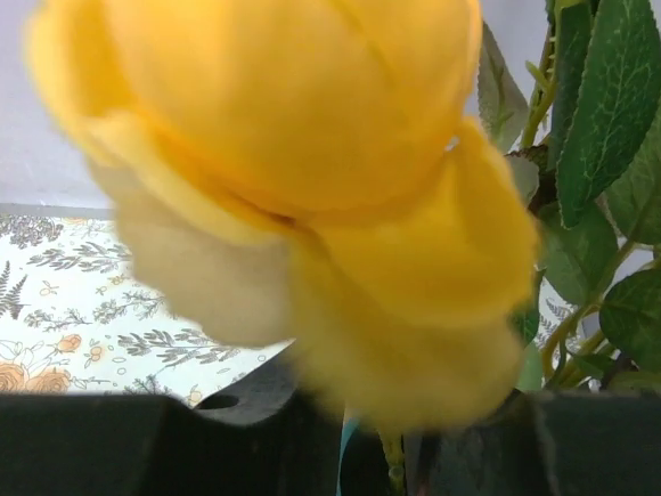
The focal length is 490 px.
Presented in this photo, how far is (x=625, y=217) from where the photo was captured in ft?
0.393

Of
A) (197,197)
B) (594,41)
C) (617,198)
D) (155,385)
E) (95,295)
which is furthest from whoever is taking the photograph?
(95,295)

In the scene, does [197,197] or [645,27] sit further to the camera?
[645,27]

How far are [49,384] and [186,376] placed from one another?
11.0cm

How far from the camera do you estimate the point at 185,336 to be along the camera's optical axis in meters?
0.449

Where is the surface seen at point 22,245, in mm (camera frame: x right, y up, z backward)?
(-304, 2, -513)

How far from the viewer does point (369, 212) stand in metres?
0.065

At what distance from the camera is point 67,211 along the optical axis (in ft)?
1.769

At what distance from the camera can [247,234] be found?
0.204ft

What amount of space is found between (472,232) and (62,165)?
0.526 metres

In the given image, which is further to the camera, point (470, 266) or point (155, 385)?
point (155, 385)

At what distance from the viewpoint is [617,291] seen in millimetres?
121

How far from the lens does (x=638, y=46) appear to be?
0.317 ft

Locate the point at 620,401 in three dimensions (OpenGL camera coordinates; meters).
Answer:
(0.020, -0.011, -0.032)

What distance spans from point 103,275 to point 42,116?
15.1cm

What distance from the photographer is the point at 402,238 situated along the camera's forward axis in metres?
0.064

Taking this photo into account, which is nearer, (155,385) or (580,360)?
(580,360)

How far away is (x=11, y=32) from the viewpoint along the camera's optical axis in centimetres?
39.4

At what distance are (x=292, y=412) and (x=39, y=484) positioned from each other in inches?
1.55

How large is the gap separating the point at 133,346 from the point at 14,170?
0.227 metres

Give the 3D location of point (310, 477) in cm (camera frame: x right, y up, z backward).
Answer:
(-0.3, -3.6, -7.8)

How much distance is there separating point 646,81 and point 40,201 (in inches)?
22.85

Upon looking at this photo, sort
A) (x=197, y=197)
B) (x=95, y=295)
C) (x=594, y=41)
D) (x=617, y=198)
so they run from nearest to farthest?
(x=197, y=197) < (x=594, y=41) < (x=617, y=198) < (x=95, y=295)
